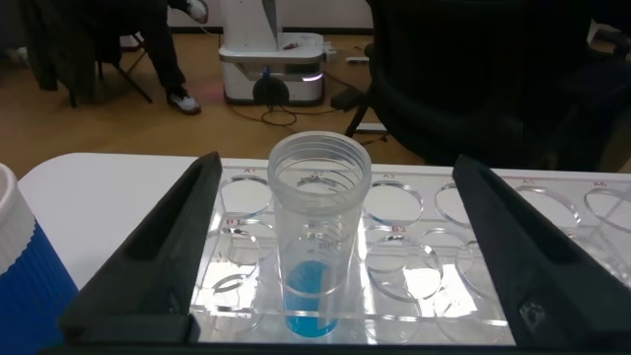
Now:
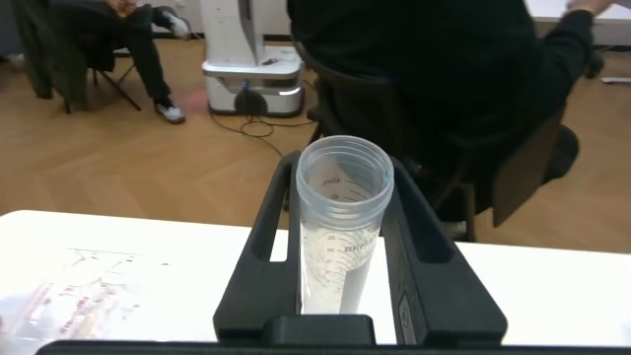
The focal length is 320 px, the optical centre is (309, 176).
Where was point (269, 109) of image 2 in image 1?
[291, 98]
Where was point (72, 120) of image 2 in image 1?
[78, 114]
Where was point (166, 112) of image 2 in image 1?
[180, 102]
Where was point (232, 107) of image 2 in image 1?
[251, 96]
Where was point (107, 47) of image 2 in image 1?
[115, 35]
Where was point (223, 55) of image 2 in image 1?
[242, 39]
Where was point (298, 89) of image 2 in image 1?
[320, 75]
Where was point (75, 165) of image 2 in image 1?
hidden
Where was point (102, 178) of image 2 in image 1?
hidden
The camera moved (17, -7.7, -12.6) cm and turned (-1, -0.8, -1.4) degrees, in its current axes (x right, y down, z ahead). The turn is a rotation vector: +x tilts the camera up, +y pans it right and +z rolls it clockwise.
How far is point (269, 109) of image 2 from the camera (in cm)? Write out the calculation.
Match in image 1: (291, 98)
Lens distortion: small
With the camera's turn undone = (291, 98) rotated by (1, 0.8, 1.4) degrees = (297, 92)
Disparity in x = 297 - 269 = 28 px
Pixels from centre = 297 - 309 = -12 px
Depth = (focal length × move right - pixels from centre × move ahead) / disparity = (320 × 17 - (-12) × (-12.6)) / 28 = (5440 - 151.2) / 28 = 5288.8 / 28 = 188.9 cm
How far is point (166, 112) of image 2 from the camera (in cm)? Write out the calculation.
Match in image 1: (180, 102)
Lens distortion: small
With the camera's turn undone = (180, 102) rotated by (1, 0.8, 1.4) degrees = (187, 93)
Disparity in x = 187 - 166 = 21 px
Pixels from centre = 187 - 309 = -122 px
Depth = (focal length × move right - pixels from centre × move ahead) / disparity = (320 × 17 - (-122) × (-12.6)) / 21 = (5440 - 1537.2) / 21 = 3902.8 / 21 = 185.8 cm
